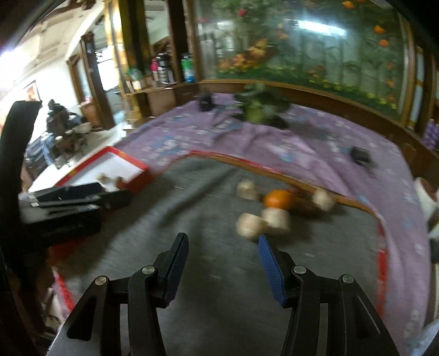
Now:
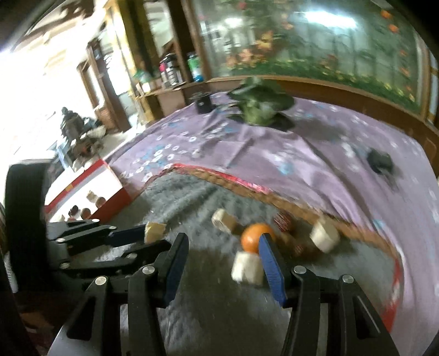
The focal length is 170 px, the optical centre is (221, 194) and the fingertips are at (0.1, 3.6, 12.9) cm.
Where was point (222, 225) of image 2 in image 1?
[247, 192]
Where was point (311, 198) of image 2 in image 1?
[309, 177]
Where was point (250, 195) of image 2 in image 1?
[264, 174]
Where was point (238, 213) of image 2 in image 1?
[257, 185]
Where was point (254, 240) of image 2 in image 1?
[275, 200]
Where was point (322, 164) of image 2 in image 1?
[315, 155]
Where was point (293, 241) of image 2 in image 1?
[303, 202]
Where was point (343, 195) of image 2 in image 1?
[333, 176]
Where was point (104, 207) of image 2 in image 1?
[129, 184]
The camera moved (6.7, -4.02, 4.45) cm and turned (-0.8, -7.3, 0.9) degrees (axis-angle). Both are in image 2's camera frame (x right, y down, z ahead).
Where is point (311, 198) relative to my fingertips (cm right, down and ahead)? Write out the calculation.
Same point in image 1: (309, 177)
Lens distortion: too large to triangulate
Depth by eye ≈ 19.4 cm
Right of the camera ≈ 11.4 cm
Down from the camera ≈ 0.4 cm
From the fingertips = (right, down, depth) − fingertips = (11.4, 0.4, 19.4) − (0.1, 3.6, 12.9) = (11.3, -3.2, 6.5) cm
Is that point where the fingertips would close? no
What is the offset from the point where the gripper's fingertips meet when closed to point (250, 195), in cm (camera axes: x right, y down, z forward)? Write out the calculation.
Same point in image 1: (264, 174)
Lens distortion: small
With the camera's turn undone = (264, 174) rotated by (0.8, 7.3, -0.9) degrees = (288, 170)
Shift in x = 288 − 250 = 38 px
Pixels from centre = 288 − 221 = 67 px
Depth = (focal length × move right − pixels from centre × move ahead) ÷ shift = (170 × 6.7 − 67 × 4.45) ÷ 38 = (1139 − 298.15) ÷ 38 = 840.85 ÷ 38 = 22.1 cm
Right of the camera = (x − centre x) × depth ÷ focal length = (250 − 221) × 22.1 ÷ 170 = 3.8 cm
Down from the camera = (y − centre y) × depth ÷ focal length = (195 − 194) × 22.1 ÷ 170 = 0.1 cm
From the fingertips = (right, down, depth) − fingertips = (3.8, 0.1, 22.1) − (0.1, 3.6, 12.9) = (3.7, -3.5, 9.2) cm
Is that point where the fingertips would close? no
